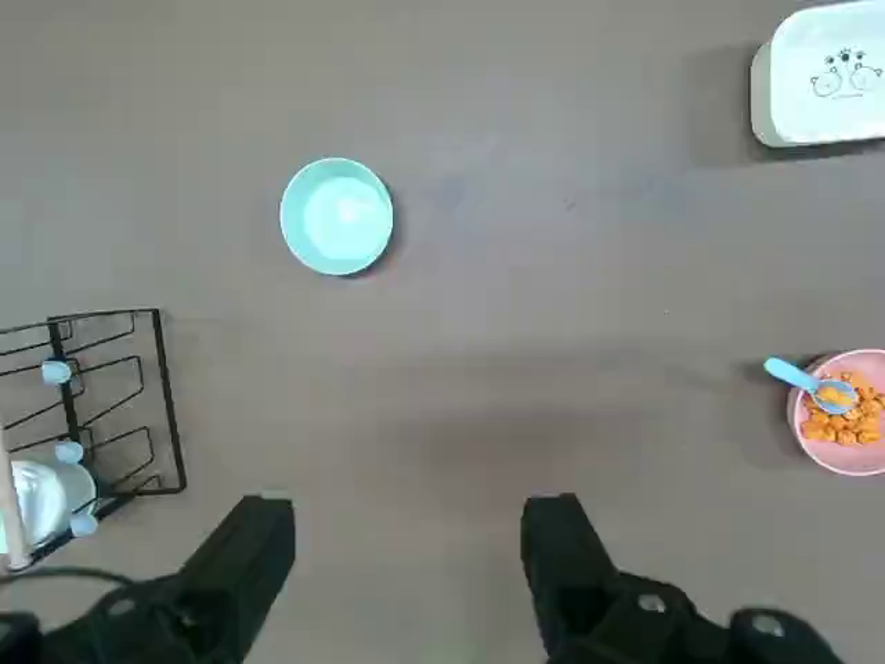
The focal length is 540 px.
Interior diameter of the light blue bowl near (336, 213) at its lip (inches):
4.4
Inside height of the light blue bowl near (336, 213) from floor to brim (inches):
1.4
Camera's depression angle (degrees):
81
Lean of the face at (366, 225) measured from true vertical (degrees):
87
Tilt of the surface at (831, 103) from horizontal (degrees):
3
